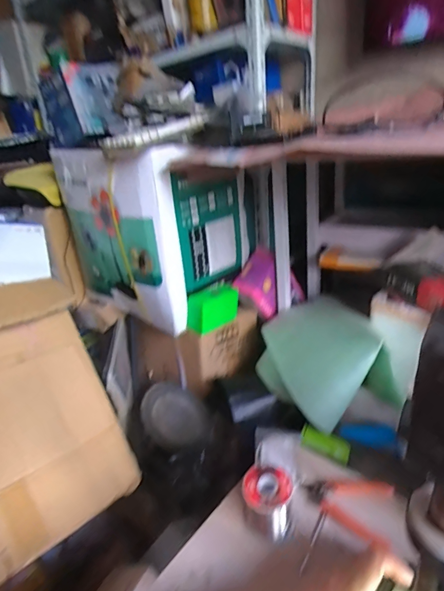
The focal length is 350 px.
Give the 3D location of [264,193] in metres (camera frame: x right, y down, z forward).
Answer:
(0.135, -0.325, 1.122)

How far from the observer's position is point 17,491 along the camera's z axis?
61.3 centimetres

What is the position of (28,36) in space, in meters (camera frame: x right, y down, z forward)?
(-0.697, -0.936, 1.253)

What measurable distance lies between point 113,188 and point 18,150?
843 mm

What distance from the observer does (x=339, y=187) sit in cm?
128.2

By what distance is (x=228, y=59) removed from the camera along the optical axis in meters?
1.05

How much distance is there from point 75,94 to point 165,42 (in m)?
0.36

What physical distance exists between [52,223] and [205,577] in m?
1.00

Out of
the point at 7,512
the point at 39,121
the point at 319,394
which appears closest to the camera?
the point at 7,512

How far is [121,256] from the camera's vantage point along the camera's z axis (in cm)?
95.9

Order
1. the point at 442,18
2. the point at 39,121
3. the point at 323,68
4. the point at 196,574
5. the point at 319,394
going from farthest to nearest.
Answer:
the point at 39,121, the point at 323,68, the point at 442,18, the point at 319,394, the point at 196,574

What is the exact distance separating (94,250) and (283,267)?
561mm

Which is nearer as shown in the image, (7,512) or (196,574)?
(196,574)

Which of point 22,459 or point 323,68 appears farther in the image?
point 323,68

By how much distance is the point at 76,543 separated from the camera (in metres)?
0.79

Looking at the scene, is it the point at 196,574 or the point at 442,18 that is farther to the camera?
the point at 442,18

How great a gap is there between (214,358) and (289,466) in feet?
1.71

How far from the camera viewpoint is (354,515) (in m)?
0.47

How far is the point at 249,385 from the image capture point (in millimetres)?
962

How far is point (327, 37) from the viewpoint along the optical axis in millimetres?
1164

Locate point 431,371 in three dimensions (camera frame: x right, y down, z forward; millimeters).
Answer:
(109, 40, 186)

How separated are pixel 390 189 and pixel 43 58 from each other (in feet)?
4.75

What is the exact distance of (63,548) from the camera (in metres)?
0.77
